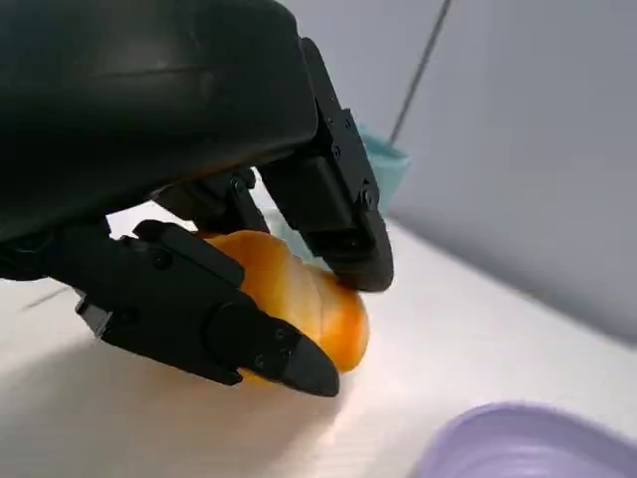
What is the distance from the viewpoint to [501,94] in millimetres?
362

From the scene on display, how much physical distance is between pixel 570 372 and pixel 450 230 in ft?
0.62

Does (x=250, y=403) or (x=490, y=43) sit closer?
(x=250, y=403)

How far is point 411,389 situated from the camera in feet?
0.70

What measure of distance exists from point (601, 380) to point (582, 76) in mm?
246

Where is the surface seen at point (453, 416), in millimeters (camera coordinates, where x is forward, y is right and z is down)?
(206, 68, 93)

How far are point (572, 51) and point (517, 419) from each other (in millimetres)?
308

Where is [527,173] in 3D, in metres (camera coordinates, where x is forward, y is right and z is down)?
(0.372, 0.194, -0.064)

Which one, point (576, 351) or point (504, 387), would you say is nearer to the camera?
point (504, 387)

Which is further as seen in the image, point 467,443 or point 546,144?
point 546,144

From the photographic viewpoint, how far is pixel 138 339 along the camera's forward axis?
0.260 feet

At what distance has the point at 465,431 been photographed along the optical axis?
160mm

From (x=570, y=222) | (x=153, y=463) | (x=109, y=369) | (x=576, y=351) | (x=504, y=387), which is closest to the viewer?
(x=153, y=463)

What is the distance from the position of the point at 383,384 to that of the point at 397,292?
4.00 inches

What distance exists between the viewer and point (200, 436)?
0.514ft

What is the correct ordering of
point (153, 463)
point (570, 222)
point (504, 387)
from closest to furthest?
point (153, 463) → point (504, 387) → point (570, 222)

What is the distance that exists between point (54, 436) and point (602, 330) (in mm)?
434

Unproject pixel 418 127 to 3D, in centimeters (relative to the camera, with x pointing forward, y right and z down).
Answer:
(41.0, 9.9, -11.9)

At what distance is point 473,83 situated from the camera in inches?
14.60

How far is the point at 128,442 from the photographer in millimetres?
146

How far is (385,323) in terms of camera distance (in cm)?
26.3

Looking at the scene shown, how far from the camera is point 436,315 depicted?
289 millimetres

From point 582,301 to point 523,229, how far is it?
9.0cm
